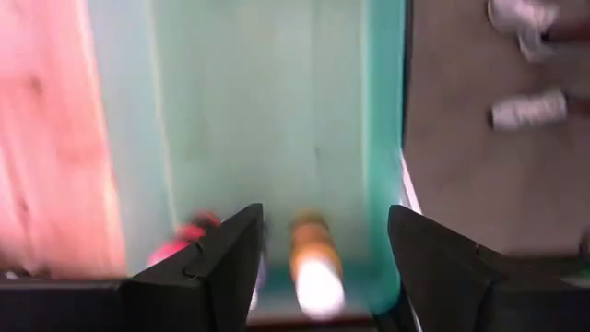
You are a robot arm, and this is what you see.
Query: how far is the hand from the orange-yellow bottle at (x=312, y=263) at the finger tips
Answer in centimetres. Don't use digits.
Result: nine centimetres
